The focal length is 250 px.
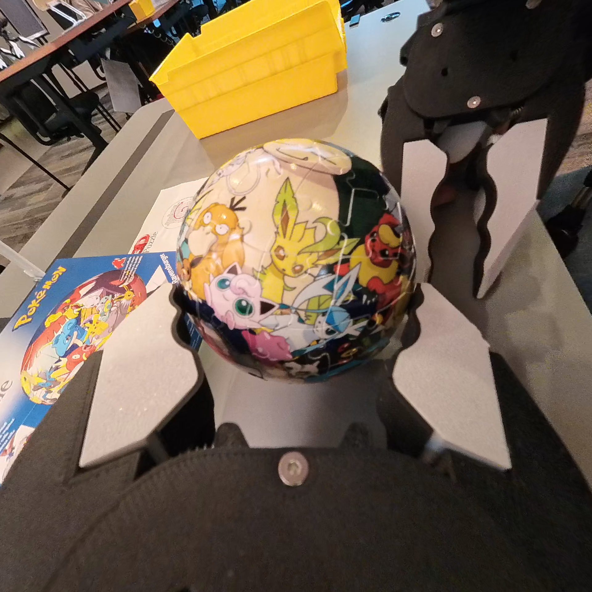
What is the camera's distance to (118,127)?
292.2cm

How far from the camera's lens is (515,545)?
0.042m

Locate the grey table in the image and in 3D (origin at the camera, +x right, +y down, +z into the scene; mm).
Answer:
[288,413], at (-5, 82, 174)

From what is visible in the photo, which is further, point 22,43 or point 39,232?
point 22,43

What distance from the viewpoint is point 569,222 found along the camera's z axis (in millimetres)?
232

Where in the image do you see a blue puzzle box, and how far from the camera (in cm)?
[64, 320], 22.3 cm

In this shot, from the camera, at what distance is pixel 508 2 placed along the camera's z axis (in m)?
0.124

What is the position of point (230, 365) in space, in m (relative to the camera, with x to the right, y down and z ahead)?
(-0.055, 0.058, 0.207)

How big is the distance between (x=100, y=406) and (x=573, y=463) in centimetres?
11.1

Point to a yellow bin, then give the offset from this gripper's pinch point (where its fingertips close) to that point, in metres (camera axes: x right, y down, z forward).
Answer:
(249, 70), offset (-0.068, -0.321, 0.223)

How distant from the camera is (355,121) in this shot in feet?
1.100

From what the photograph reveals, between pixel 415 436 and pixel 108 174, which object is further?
pixel 108 174

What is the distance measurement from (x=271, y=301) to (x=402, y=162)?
13.9cm

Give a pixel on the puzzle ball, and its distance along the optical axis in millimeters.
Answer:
(294,265), 85 millimeters

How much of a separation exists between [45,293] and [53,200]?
3.494 metres

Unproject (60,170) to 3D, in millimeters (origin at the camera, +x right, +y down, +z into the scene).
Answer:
(-2975, -1582, 3143)

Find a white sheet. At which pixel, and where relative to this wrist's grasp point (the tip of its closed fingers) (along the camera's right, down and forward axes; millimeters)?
[173, 208], offset (-182, -119, 225)

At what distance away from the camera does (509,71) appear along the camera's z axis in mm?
131

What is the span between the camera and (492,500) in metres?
0.048

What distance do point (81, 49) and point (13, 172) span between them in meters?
3.465

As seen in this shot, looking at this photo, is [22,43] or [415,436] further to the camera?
[22,43]

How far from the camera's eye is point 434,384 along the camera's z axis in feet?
0.228
